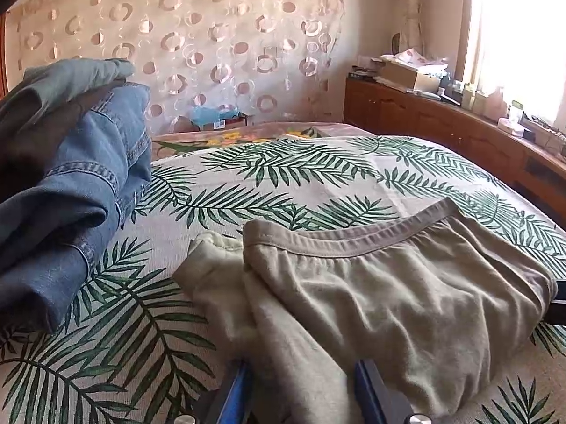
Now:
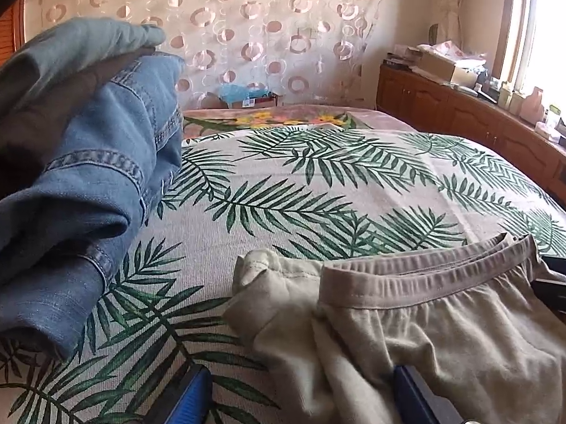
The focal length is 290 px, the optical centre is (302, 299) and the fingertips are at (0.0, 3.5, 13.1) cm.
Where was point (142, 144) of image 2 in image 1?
[117, 158]
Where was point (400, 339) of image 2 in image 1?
[315, 280]
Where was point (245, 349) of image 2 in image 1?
[194, 309]
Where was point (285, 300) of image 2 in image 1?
[219, 260]
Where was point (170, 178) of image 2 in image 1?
[141, 190]
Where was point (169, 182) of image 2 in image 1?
[140, 194]
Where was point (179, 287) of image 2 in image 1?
[147, 271]
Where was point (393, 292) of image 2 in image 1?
[303, 243]
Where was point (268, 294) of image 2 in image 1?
[204, 256]
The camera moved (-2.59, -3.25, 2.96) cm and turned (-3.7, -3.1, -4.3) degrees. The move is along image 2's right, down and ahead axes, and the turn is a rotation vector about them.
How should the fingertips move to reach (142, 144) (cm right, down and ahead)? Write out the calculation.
Same point in image 1: (117, 158)
Lens distortion: too large to triangulate
Depth ≈ 12.4 cm
Right of the camera ≈ -8.8 cm
Down from the camera ≈ -8.5 cm
Offset = (right, down, depth) - fingertips = (-8.8, -8.5, 12.4) - (0.0, 3.5, 13.1) = (-8.8, -12.0, -0.7) cm
Would the fingertips close on that exact spot? no
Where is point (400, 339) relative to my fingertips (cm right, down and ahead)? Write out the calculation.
Same point in image 1: (315, 280)
Lens distortion: small
Corrected for the turn = (315, 280) rotated by (3.7, 3.1, 4.3) degrees = (333, 263)
Parallax in y = 263 - 339 = -76 px
Pixels from centre = 263 - 299 = -36 px
Depth = (focal length · move down - pixels from centre · move ahead) / parallax = (290 · (-3.25) - (-36) · 2.96) / (-76) = (-942.5 - (-106.56)) / (-76) = -835.94 / (-76) = 11.0 cm
Right of the camera ≈ 3.9 cm
Down from the camera ≈ 1.6 cm
Offset = (right, down, depth) - fingertips = (3.9, 1.6, 11.0) - (0.0, 3.5, 13.1) = (3.9, -1.9, -2.1) cm
Would the fingertips close on that exact spot? no
